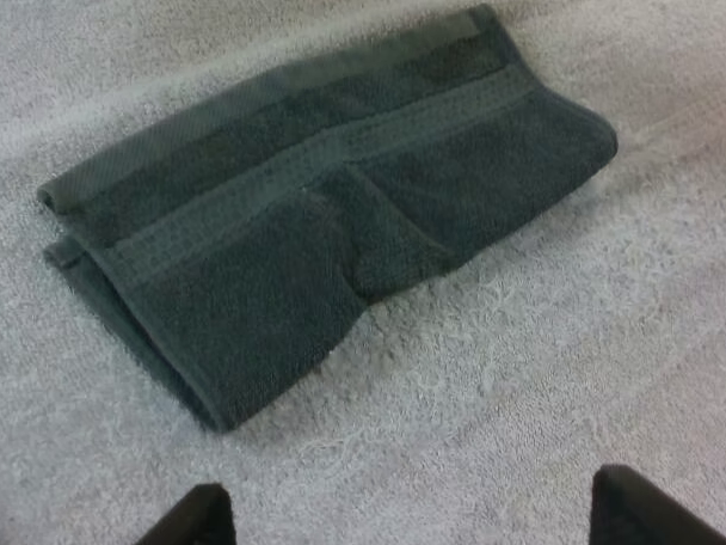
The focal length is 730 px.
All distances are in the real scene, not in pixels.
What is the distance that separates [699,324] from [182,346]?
225 millimetres

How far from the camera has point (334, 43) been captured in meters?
0.368

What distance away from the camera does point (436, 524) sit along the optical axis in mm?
260

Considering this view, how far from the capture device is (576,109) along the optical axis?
360 millimetres

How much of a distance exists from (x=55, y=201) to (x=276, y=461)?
12.9 centimetres

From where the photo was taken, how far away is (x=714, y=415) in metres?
0.306

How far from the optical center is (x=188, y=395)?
0.863 ft

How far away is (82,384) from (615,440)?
8.10 inches

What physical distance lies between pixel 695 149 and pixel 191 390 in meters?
0.277

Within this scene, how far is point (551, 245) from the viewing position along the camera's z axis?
1.065ft

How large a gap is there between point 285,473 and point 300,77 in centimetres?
17.6

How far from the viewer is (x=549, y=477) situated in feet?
0.908

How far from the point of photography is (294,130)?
31.8 centimetres

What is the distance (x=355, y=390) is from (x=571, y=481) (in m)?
0.090

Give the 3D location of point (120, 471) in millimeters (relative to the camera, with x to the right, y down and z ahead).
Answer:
(-85, 70, 256)

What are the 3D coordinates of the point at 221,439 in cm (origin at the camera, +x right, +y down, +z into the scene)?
(-5.2, 6.1, 26.7)

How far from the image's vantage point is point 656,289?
0.327m

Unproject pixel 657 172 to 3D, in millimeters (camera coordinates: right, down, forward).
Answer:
(145, -49, 359)
